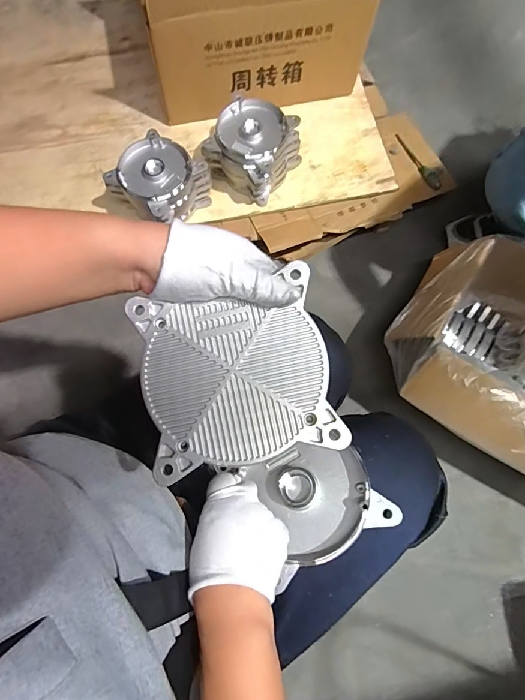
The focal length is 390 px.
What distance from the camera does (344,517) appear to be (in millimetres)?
374

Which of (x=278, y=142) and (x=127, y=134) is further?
(x=127, y=134)

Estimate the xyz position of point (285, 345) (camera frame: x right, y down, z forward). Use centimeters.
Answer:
(1.6, -0.2, 29.1)

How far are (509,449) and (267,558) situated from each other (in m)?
0.47

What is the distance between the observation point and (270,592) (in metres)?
0.32

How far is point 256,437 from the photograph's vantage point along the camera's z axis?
27.9cm

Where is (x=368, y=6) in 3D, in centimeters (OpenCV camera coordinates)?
(18.9, -62.0, 74.5)

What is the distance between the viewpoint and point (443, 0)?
3.666 ft

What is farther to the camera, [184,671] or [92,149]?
[92,149]

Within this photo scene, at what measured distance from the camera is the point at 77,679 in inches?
6.57

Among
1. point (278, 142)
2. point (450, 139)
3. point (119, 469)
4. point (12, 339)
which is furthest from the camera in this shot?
point (450, 139)

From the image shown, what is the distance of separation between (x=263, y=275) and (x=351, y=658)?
718 mm

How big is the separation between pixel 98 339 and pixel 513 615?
3.118ft

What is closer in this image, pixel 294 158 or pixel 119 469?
pixel 119 469

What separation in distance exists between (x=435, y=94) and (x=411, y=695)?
1.32 m

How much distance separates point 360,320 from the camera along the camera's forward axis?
0.88 metres

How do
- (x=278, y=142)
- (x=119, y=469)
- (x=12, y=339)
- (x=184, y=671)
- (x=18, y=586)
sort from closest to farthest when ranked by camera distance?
(x=18, y=586)
(x=184, y=671)
(x=119, y=469)
(x=278, y=142)
(x=12, y=339)

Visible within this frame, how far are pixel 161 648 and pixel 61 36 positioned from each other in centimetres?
124.0

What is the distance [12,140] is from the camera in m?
0.83

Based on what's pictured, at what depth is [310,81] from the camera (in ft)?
2.80

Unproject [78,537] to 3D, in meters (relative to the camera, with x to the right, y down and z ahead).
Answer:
(-0.110, 0.112, 0.217)

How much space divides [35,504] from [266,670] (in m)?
0.21

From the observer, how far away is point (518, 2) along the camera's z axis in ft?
3.78
